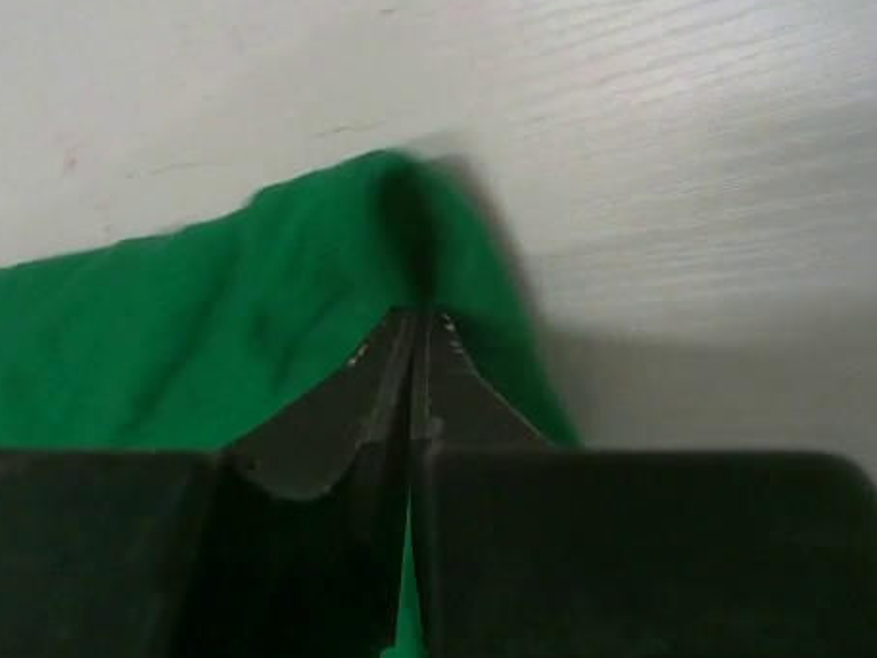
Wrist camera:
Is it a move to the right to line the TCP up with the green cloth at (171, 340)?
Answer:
no
